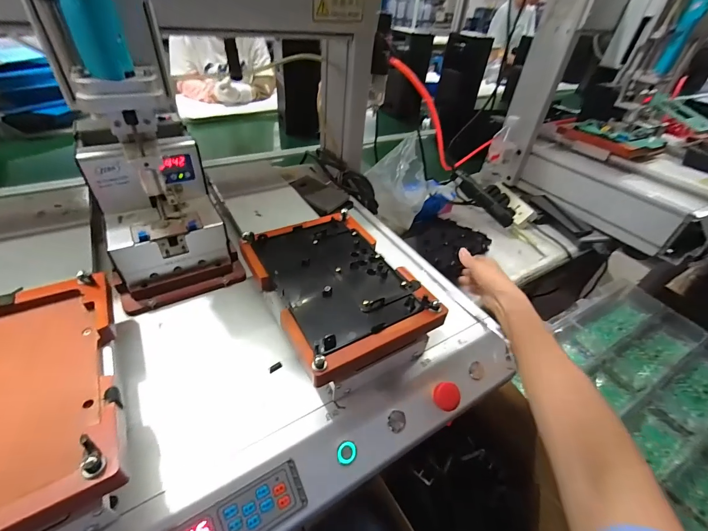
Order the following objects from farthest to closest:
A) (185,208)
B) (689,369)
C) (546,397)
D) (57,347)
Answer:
1. (689,369)
2. (185,208)
3. (546,397)
4. (57,347)

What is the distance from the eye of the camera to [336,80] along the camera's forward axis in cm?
56.9

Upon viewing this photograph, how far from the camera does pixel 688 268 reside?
1.242m

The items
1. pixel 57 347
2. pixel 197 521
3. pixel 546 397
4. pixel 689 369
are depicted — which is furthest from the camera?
pixel 689 369

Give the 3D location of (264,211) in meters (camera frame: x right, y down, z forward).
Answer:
(-0.142, -0.085, 0.519)

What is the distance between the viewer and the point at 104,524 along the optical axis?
23.9cm

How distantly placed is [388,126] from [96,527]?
1449mm

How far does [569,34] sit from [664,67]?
8.82 inches

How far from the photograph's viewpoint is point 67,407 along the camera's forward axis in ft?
0.946

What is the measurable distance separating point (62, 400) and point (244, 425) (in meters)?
0.161

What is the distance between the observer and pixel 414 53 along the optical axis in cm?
138.5

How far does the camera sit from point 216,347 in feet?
1.197

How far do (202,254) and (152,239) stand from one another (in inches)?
2.31

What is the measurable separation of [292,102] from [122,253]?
1076 mm

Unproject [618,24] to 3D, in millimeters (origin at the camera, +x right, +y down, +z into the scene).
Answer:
(618, -562, 762)

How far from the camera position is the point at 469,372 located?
0.390 m

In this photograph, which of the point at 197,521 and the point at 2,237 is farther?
the point at 2,237

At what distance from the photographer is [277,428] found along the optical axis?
0.306 metres

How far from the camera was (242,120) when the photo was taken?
1588mm

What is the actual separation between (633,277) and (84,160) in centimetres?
107.6

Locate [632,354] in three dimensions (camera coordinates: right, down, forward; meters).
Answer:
(0.558, 0.178, 0.654)

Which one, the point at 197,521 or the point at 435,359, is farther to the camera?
the point at 435,359

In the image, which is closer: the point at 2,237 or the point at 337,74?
the point at 2,237
